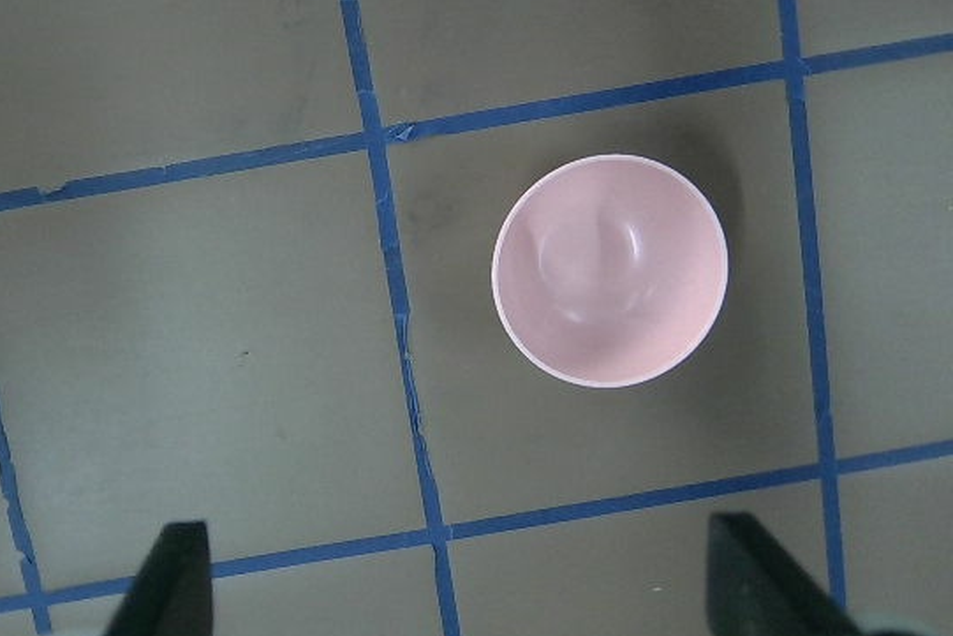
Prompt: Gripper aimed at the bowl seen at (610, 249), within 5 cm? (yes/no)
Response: no

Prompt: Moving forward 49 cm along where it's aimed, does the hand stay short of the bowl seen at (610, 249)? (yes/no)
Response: no

